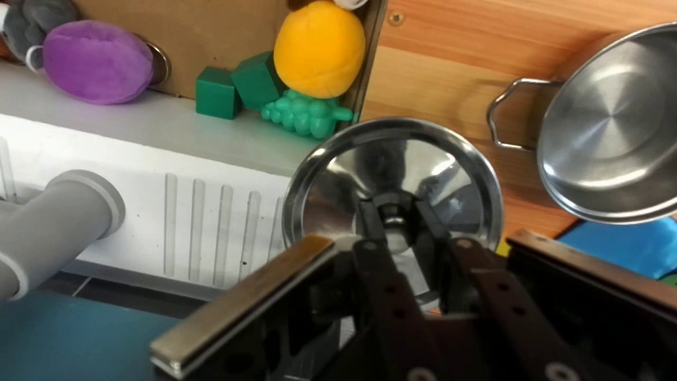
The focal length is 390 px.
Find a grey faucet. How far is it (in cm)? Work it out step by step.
Location: (57, 211)
Opposite edges: (26, 201), (70, 261)
Span in pixels = sqrt((70 - 26)**2 + (261 - 201)**2) = 74 px
True span ~ 4.3 cm
Depth = focal length * true span / span in pixels = 390 * 4.3 / 74 = 22.7 cm
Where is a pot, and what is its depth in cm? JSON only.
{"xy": [614, 116], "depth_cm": 20.4}
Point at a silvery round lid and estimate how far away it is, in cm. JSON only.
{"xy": [338, 184], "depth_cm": 17.8}
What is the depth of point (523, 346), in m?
0.07
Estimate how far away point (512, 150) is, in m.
0.23
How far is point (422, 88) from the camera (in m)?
0.22
